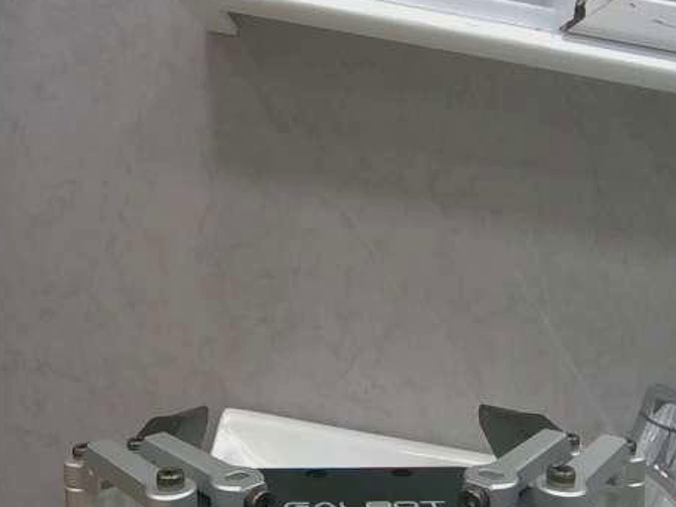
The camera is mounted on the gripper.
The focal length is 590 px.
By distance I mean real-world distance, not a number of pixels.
Q1. Measure the point at (x=497, y=131) to the point at (x=504, y=39), straight line.
A1. roughly 5 in

Q2. Is the point at (x=349, y=449) in excess of 37 in from the lens?
A2. nope

Q3. Depth to the point at (x=504, y=39), please.
A3. roughly 17 in

Q4. How far is the point at (x=282, y=128) from where the picture was taken?
A4. roughly 22 in

Q5. Depth difference? the point at (x=430, y=137) vs. the point at (x=347, y=0).
A5. roughly 5 in

